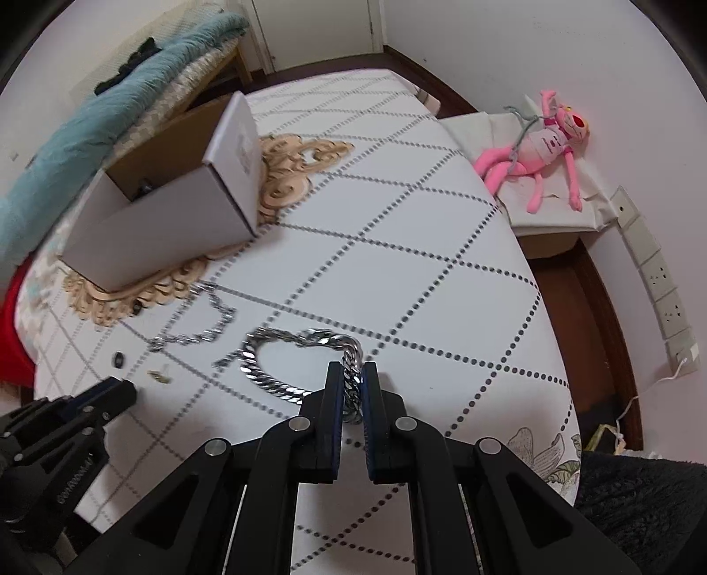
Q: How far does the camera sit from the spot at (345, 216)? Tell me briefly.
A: Maybe 0.18 m.
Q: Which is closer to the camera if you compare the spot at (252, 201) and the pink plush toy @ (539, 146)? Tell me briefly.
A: The spot at (252, 201) is in front.
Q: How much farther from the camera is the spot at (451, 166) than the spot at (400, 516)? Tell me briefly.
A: 0.09 m farther.
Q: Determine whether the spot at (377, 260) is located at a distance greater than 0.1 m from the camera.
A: yes
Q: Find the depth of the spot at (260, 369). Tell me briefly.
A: Somewhere near 0.14 m.
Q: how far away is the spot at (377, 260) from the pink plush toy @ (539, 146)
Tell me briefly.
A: ~0.62 m
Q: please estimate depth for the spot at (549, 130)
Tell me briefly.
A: The camera is 0.42 m from the spot at (549, 130).
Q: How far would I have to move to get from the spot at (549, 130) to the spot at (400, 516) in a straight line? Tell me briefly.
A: ~0.75 m
